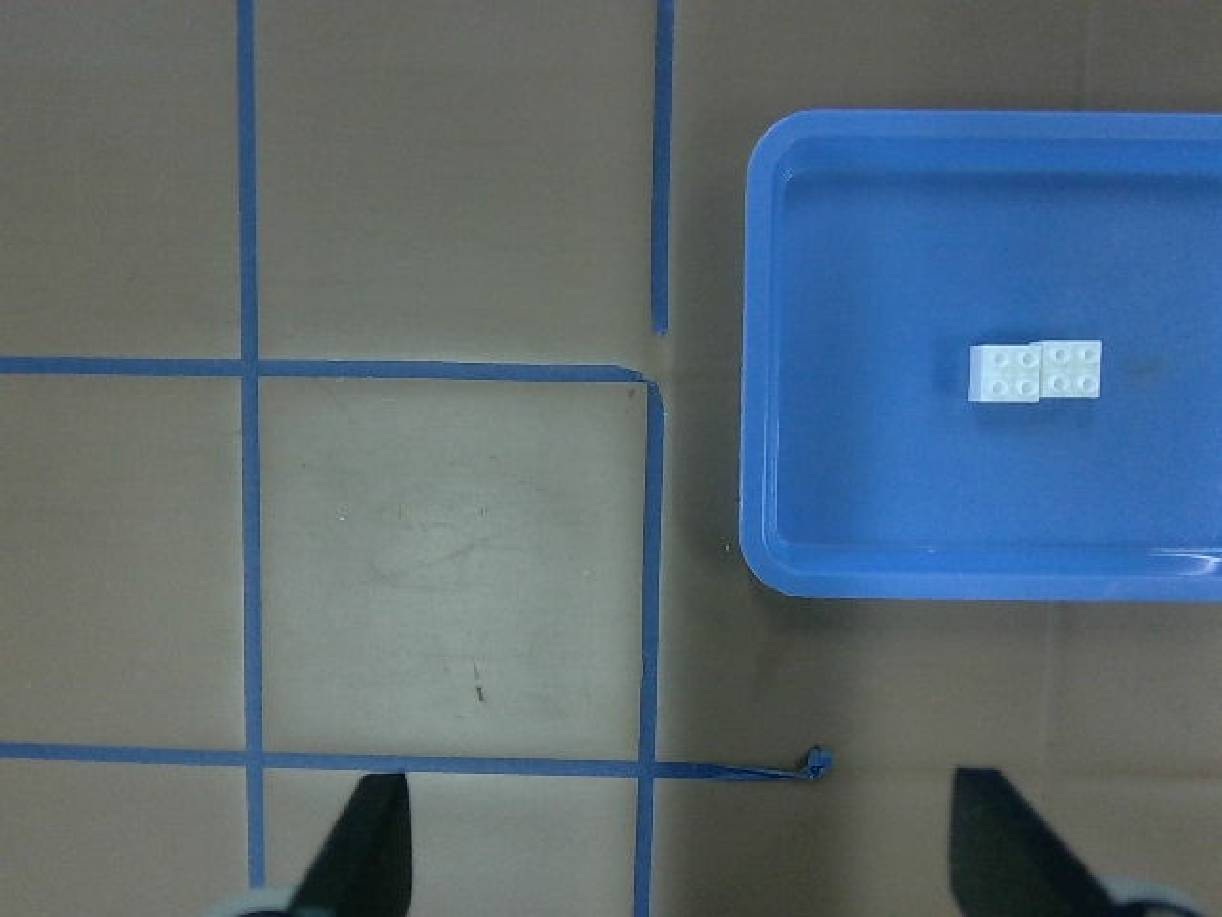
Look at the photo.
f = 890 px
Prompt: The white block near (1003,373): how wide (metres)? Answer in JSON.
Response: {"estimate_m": 0.037}

